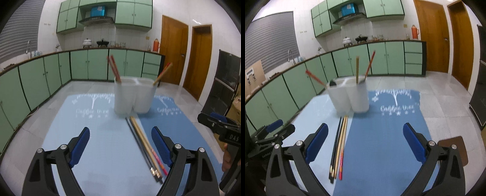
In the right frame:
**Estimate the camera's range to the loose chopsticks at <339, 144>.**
9.3 inches

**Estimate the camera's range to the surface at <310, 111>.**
16.1 inches

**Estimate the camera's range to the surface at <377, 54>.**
67.6 inches

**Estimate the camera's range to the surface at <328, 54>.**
74.7 inches

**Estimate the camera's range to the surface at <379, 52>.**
66.3 inches

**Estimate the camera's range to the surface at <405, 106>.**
13.3 inches

